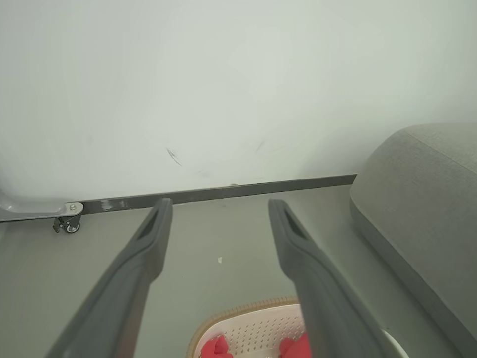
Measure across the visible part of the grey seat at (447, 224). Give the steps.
True size: about 43.4 cm
Opposite edges: (447, 124), (447, 335)
Apparent size = 335 - 124 = 211 px
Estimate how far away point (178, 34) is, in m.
0.502
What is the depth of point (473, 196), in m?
0.394
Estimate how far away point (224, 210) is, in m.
0.752
